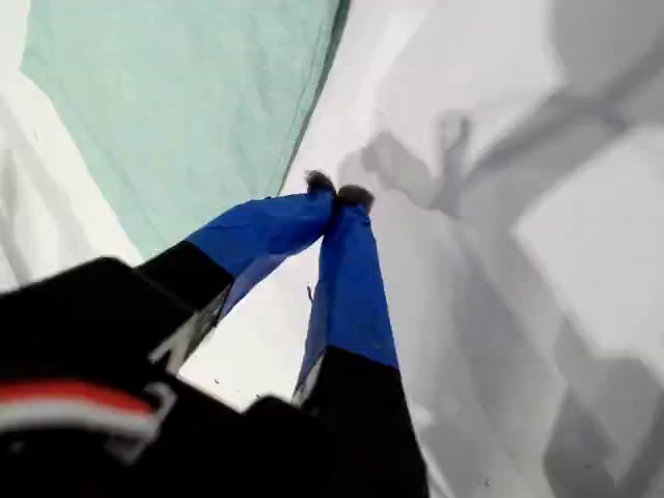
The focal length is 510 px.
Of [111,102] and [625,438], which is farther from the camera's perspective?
[111,102]

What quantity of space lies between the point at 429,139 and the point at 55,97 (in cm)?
32.7

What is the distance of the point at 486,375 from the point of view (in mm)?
170

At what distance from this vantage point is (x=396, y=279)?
7.37 inches

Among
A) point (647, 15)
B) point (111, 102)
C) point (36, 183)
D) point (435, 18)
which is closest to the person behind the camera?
point (647, 15)

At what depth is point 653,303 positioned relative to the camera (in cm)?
13.0

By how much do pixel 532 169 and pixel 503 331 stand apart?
52 mm

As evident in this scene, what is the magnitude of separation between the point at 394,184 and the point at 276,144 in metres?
0.060

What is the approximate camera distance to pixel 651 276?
0.129m

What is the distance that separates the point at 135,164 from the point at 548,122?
9.64 inches

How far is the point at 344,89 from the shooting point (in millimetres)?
182

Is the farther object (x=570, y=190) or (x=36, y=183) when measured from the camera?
(x=36, y=183)

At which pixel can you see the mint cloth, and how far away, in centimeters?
[188, 104], 24.9 centimeters

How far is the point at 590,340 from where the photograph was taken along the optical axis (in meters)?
0.144

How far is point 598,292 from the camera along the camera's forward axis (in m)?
0.140

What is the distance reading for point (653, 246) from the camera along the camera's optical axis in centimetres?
12.7

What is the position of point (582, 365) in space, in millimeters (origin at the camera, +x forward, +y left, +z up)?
(147, -73, -34)

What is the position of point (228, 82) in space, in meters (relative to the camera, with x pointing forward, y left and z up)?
(0.221, 0.043, 0.072)
